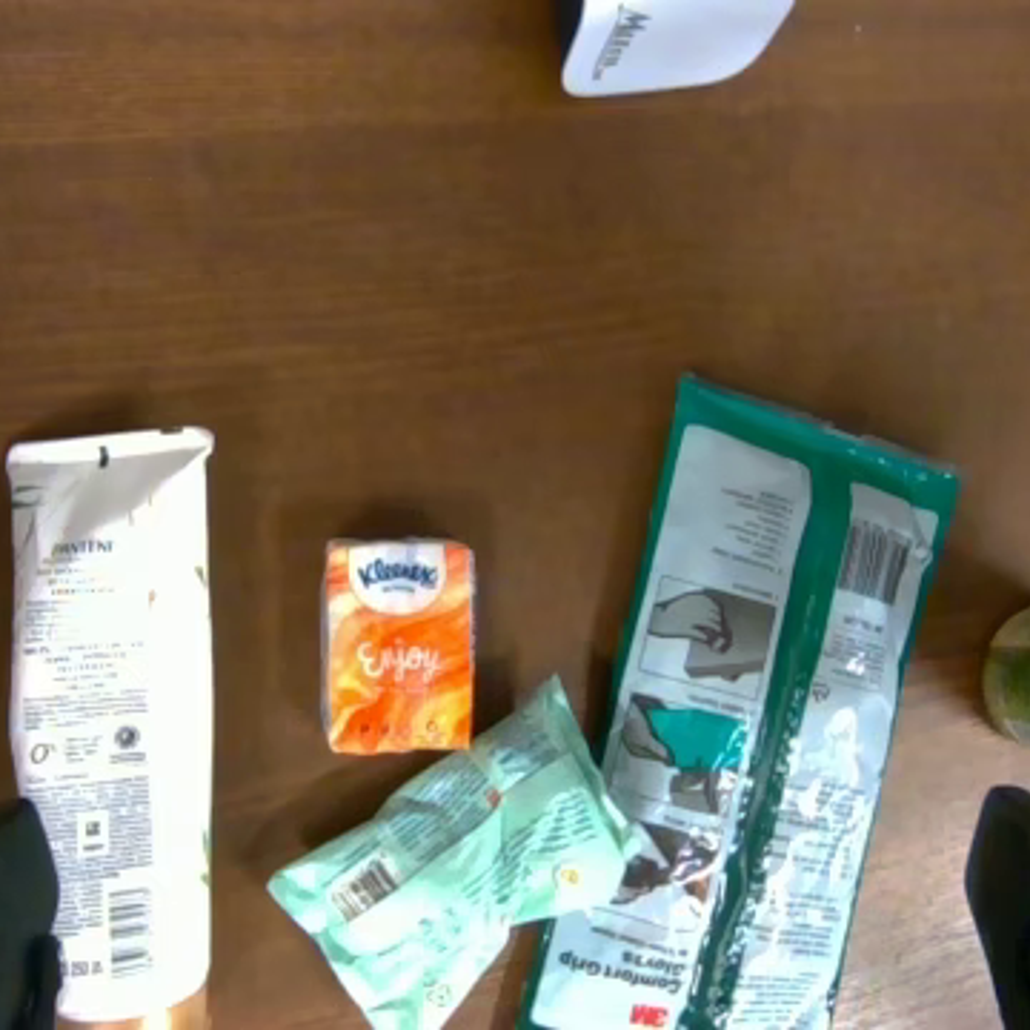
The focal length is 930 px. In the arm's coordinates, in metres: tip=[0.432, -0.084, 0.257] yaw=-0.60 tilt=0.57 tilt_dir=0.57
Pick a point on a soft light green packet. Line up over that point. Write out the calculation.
Soft light green packet: at (493, 848)
Where the gripper would land: (345, 655)
Offset right in the picture ≈ 0.053 m
Offset up in the picture ≈ -0.069 m
Picture right, in the arm's axes = (cos(yaw), sin(yaw)) = (cos(-0.60), sin(-0.60)) = (0.825, -0.565)
Picture up, in the arm's axes = (-sin(yaw), cos(yaw)) = (0.565, 0.825)
Move = offset right · picture right + offset up · picture up = 0.053 · (0.825, -0.565) + (-0.069) · (0.565, 0.825) = (0.005, -0.087) m
New position = tip + move = (0.432, -0.084) + (0.005, -0.087) = (0.437, -0.171) m
Length of the move = √(0.005² + (-0.087)²) = 0.087 m
Lined up already (within 0.02 m)? 0.087 ≥ 0.02, so no
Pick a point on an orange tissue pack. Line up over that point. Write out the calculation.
Orange tissue pack: at (396, 582)
Where the gripper would land: (345, 655)
Offset right in the picture ≈ 0.018 m
Offset up in the picture ≈ 0.025 m
Picture right, in the arm's axes = (cos(yaw), sin(yaw)) = (cos(-0.60), sin(-0.60)) = (0.825, -0.565)
Picture up, in the arm's axes = (-sin(yaw), cos(yaw)) = (0.565, 0.825)
Move = offset right · picture right + offset up · picture up = 0.018 · (0.825, -0.565) + 0.025 · (0.565, 0.825) = (0.029, 0.010) m
New position = tip + move = (0.432, -0.084) + (0.029, 0.010) = (0.461, -0.074) m
Length of the move = √(0.029² + 0.010²) = 0.031 m
Lined up already (within 0.02 m)? 0.031 ≥ 0.02, so no
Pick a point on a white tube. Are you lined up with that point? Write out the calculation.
White tube: at (110, 496)
Where the gripper would land: (345, 655)
Offset right in the picture ≈ -0.079 m
Offset up in the picture ≈ 0.054 m
Picture right, in the arm's axes = (cos(yaw), sin(yaw)) = (cos(-0.60), sin(-0.60)) = (0.825, -0.565)
Picture up, in the arm's axes = (-sin(yaw), cos(yaw)) = (0.565, 0.825)
Move = offset right · picture right + offset up · picture up = -0.079 · (0.825, -0.565) + 0.054 · (0.565, 0.825) = (-0.035, 0.089) m
New position = tip + move = (0.432, -0.084) + (-0.035, 0.089) = (0.397, 0.005) m
Length of the move = √((-0.035)² + 0.089²) = 0.096 m
Lined up (within 0.02 m)? 0.096 ≥ 0.02, so no
